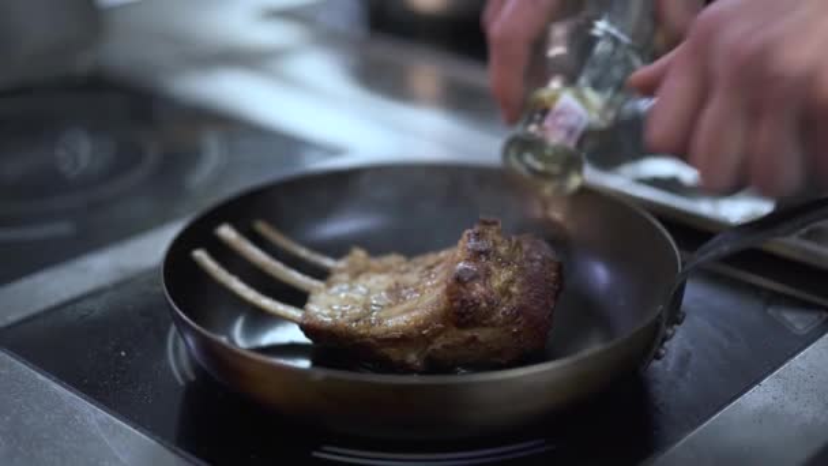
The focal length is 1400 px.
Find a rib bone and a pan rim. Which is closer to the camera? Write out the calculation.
Rib bone: at (245, 289), depth ≈ 73.0 cm
Pan rim: at (406, 376), depth ≈ 61.6 cm
Depths: 61.6 < 73.0
Answer: pan rim
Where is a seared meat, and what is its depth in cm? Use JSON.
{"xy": [440, 304], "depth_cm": 67.0}
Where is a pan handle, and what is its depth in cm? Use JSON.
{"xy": [738, 244], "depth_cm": 65.1}
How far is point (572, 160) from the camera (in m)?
0.794
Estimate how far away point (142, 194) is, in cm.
98.3
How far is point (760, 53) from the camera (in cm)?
59.5
